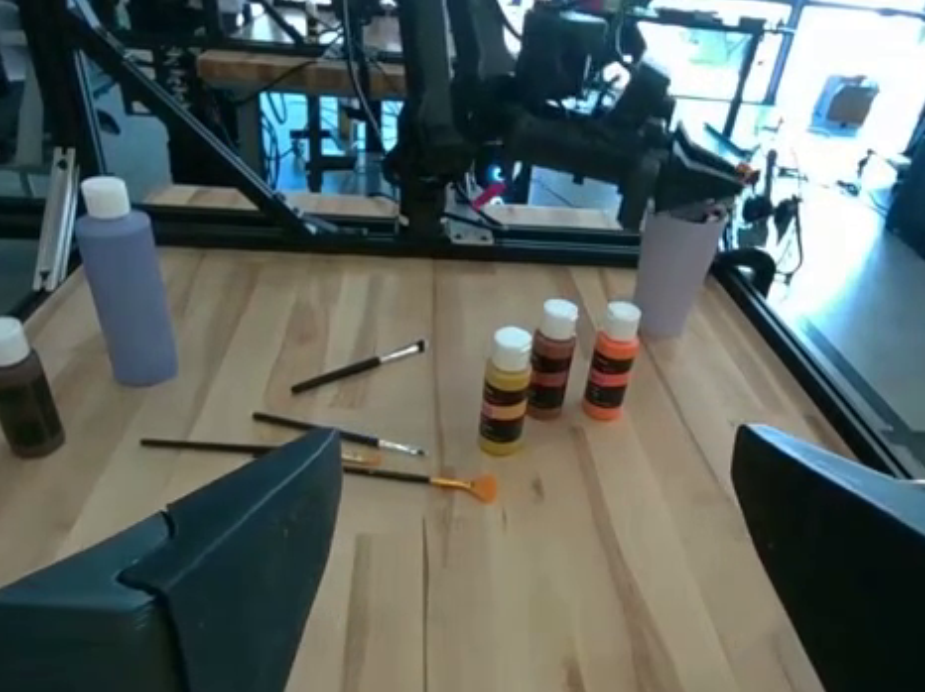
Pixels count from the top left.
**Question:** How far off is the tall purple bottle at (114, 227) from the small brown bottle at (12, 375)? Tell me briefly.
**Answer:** Estimated: 12.0 cm.

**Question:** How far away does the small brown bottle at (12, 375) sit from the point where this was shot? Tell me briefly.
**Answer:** About 41.3 cm.

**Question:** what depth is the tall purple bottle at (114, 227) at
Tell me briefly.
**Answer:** Estimated at 45.5 cm.

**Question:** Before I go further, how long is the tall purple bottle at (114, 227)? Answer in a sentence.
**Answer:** My estimate is 16.6 cm.

